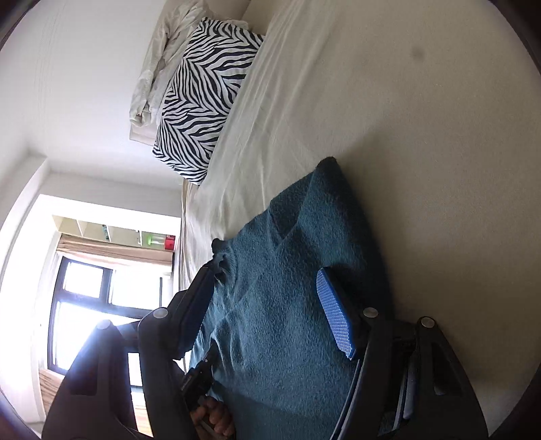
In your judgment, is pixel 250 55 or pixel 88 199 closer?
pixel 250 55

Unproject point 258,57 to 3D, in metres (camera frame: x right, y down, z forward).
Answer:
(-0.015, -0.361, 0.367)

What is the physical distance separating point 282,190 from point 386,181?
0.116m

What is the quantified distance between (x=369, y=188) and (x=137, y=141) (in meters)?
1.971

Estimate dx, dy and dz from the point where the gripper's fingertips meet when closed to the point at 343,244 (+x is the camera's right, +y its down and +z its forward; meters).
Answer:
(0.043, -0.022, -0.017)

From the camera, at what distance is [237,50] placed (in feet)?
1.280

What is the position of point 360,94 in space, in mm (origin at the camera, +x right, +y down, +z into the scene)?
(68, -88, 118)

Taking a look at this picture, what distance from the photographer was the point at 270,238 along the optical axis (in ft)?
0.649

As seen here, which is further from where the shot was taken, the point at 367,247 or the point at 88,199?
the point at 88,199

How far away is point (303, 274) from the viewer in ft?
0.468

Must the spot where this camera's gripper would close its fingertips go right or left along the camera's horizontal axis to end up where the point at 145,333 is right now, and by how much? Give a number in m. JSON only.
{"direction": "left", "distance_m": 0.045}

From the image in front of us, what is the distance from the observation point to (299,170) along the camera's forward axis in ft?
0.596

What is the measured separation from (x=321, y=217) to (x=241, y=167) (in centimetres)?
22.4

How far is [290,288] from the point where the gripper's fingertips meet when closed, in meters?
0.033

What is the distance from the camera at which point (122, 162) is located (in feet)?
5.632

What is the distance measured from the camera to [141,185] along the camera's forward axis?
1.985m

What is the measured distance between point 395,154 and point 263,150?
0.624ft

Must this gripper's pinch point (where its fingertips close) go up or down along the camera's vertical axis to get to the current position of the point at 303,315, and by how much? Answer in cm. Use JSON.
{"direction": "down", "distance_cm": 3.1}

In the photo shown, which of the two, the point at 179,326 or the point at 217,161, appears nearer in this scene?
the point at 179,326

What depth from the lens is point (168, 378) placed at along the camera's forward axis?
0.148ft

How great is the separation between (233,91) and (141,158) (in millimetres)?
1743

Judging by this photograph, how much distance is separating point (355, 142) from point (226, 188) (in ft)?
0.976

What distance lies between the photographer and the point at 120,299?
1985mm

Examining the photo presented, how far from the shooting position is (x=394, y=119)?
9.5cm

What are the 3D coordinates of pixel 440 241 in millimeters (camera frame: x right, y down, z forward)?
(77, 10, 68)

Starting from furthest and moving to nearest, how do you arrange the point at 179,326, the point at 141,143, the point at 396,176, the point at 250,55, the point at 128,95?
the point at 141,143, the point at 128,95, the point at 250,55, the point at 396,176, the point at 179,326

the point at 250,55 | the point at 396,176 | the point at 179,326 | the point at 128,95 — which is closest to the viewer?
the point at 179,326
